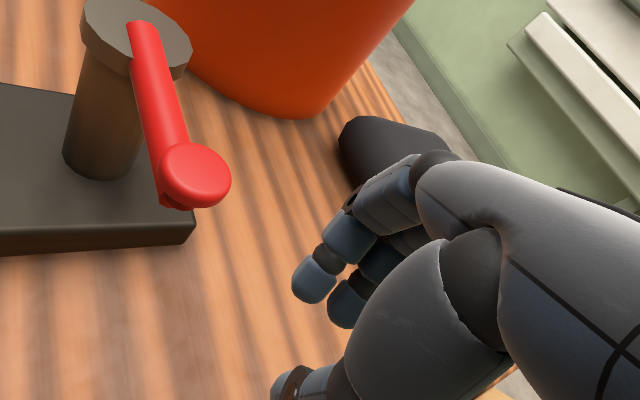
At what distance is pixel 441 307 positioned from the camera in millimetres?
68

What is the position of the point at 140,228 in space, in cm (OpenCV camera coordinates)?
(-15.2, 2.4, 32.5)

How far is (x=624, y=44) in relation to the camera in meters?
2.362

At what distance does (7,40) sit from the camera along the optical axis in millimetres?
397

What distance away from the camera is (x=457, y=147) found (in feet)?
10.272

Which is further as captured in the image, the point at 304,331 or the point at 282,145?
the point at 282,145

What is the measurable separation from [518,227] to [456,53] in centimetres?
393.2

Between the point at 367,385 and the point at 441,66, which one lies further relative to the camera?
the point at 441,66

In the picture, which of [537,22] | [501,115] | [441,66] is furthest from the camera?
[441,66]

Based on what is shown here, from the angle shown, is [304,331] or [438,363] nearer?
[438,363]

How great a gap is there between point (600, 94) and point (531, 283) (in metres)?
3.004

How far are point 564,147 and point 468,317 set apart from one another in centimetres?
338.4

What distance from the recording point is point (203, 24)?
488mm

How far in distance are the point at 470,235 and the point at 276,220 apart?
41.1 centimetres

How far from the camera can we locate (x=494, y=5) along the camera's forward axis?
10.803 feet

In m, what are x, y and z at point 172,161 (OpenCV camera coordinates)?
(-0.069, -0.018, 0.181)

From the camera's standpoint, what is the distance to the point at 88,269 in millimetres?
319

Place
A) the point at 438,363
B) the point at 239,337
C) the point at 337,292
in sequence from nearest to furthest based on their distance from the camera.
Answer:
1. the point at 438,363
2. the point at 337,292
3. the point at 239,337

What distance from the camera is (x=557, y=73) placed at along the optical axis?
2684 mm

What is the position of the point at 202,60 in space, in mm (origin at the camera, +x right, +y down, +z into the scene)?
(-158, -188, 517)

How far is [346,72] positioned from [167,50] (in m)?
0.362

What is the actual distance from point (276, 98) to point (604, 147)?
8.892ft

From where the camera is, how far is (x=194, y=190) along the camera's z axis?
0.179m
